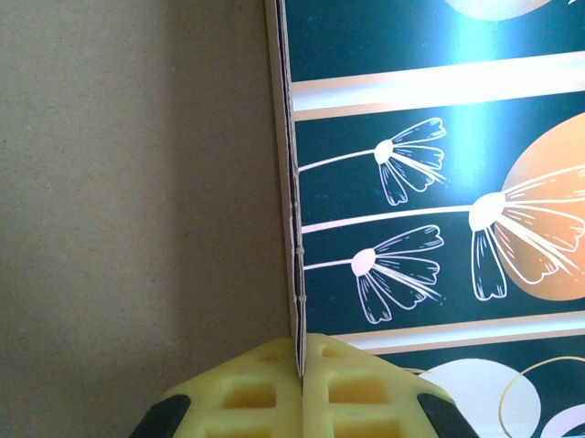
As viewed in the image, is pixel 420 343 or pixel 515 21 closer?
pixel 515 21

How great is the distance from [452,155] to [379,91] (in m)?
0.120

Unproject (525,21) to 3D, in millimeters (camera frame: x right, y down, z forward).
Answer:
(253, -219, 389)

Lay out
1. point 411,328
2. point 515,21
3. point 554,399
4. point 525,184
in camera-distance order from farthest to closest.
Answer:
point 554,399 → point 411,328 → point 525,184 → point 515,21

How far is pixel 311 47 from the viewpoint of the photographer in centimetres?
39.6

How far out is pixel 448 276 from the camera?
497 millimetres

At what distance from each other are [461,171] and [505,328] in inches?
10.09

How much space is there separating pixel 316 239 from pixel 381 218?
3.47 inches

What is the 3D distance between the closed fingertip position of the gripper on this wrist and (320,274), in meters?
0.403

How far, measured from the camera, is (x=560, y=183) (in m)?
0.452

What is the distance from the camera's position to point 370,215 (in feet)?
1.525

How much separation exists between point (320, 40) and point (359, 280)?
30.5 centimetres

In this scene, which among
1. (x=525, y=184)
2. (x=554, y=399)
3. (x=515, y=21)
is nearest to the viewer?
(x=515, y=21)

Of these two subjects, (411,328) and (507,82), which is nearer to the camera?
(507,82)

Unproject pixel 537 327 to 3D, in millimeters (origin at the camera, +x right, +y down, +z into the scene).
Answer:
(361, 154, 527)

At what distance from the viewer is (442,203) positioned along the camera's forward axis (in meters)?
0.460

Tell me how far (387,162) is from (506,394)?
43.6 cm

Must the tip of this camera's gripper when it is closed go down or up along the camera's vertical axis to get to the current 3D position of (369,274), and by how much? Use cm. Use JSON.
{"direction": "down", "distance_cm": 3.6}

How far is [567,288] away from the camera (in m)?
0.505

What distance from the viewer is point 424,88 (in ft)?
1.352

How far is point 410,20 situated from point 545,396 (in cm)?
60.0

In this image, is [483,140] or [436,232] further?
[436,232]

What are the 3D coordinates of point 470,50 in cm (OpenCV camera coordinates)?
(19.8, -19.2, 39.9)

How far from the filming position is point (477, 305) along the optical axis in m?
0.513

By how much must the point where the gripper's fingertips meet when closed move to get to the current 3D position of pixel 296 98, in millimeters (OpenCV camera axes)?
(3, -178, 321)

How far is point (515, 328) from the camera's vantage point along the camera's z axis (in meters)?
0.527
